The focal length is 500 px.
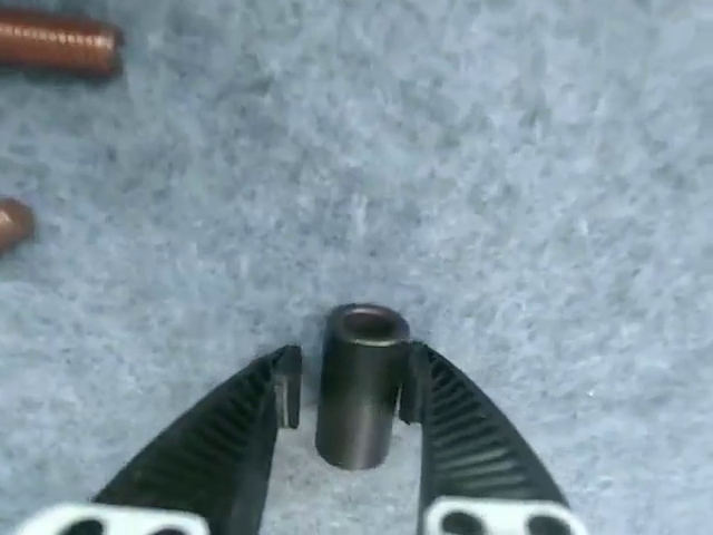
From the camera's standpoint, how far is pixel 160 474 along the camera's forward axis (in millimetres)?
82

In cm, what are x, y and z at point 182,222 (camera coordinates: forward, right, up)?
(10.4, -3.4, 0.7)

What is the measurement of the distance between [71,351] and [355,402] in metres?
0.065

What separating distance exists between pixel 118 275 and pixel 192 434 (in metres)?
0.039

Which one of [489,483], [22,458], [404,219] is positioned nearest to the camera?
[489,483]

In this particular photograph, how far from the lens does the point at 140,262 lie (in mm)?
107

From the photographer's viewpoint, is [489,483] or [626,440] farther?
[626,440]

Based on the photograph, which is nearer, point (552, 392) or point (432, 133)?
point (432, 133)

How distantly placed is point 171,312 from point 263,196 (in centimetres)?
3.4

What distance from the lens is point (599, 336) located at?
116mm

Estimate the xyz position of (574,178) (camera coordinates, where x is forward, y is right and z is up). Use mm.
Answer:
(102, 45, 16)

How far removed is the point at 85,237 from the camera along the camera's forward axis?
0.105m

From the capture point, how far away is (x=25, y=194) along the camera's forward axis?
0.101m

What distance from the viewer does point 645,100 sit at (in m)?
0.097

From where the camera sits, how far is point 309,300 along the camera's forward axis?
0.111m

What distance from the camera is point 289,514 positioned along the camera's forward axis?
5.34 inches

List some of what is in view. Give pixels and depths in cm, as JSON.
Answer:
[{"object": "black sleeve", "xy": [359, 390], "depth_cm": 10.5}]
